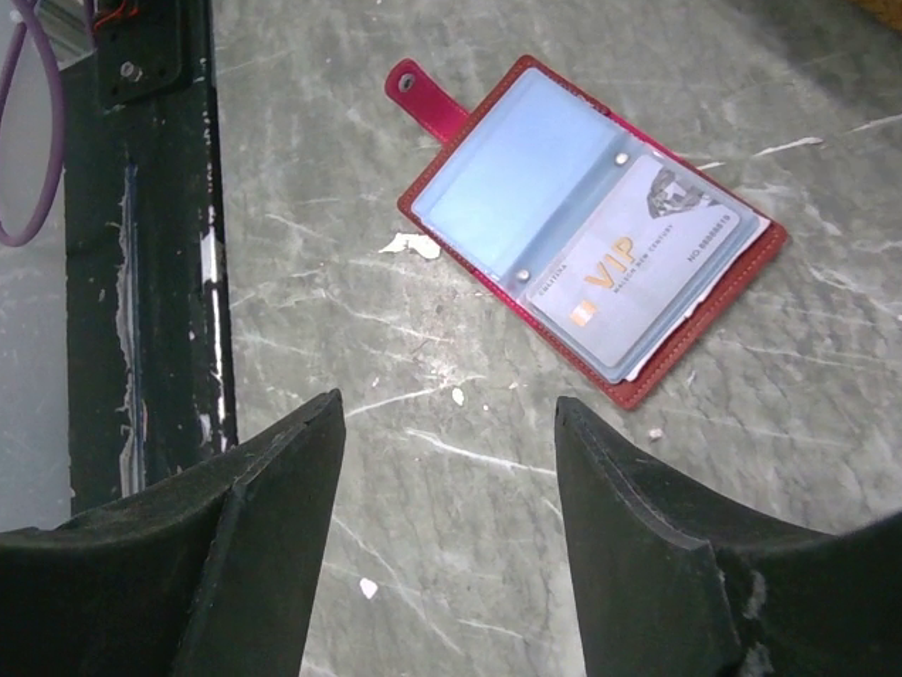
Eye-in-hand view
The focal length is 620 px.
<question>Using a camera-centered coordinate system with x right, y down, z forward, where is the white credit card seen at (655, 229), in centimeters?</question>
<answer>(8.3, -4.6, 27.4)</answer>
